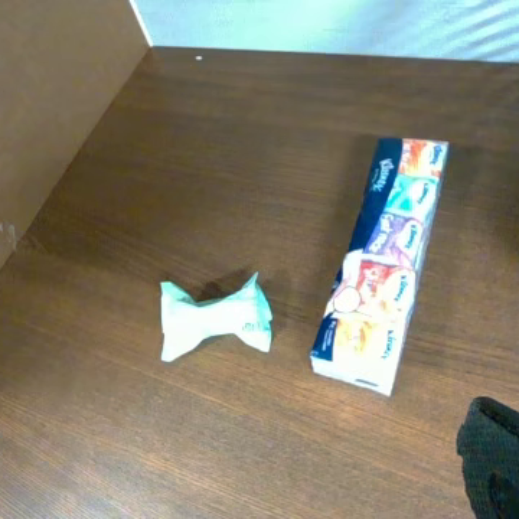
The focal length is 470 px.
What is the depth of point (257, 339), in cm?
48.1
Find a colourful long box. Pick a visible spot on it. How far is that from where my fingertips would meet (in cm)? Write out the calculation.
Where the fingertips would meet: pixel (230, 426), depth: about 9.5 cm
Colourful long box: pixel (356, 351), depth: about 40.6 cm
Ahead = object depth - fingertip depth = 40.6 - 9.5 = 31.1 cm
Right of the fingertips: about 10.6 cm
Down from the fingertips: about 4.4 cm
Total distance = sqrt(ahead^2 + right^2 + down^2) = sqrt(31.1^2 + 10.6^2 + 4.4^2) = 33.2 cm
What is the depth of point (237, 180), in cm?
61.3
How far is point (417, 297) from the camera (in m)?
0.473
